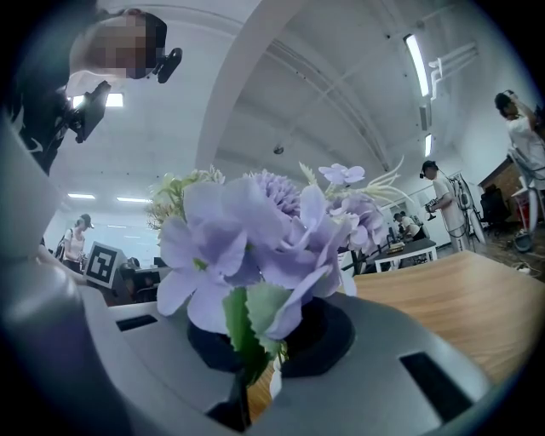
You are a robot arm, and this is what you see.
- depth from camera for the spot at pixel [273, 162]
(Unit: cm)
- It's 353.5 cm away.
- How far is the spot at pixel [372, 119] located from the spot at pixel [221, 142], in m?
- Straight line: 3.543 m.
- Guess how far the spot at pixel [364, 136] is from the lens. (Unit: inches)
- 102.4 in from the camera.
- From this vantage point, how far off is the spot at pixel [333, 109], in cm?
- Somewhere near 207.4 cm.
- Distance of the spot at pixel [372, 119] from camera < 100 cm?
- No.
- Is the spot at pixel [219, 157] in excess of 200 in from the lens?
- No.
